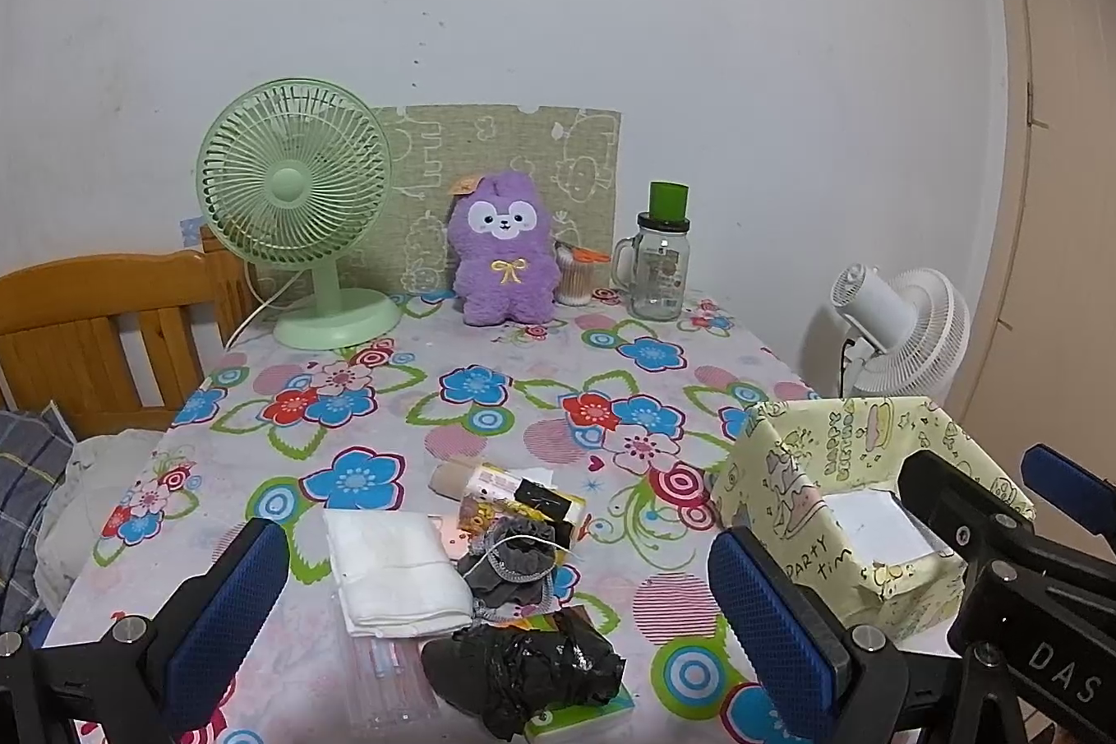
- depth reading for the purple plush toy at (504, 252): 0.628 meters.
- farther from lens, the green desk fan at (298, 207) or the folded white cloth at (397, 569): The green desk fan.
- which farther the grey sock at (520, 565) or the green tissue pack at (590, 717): The grey sock.
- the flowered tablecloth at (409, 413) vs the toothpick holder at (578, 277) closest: The flowered tablecloth.
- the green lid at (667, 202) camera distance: 0.602 meters.
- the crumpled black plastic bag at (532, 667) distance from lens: 0.190 meters.
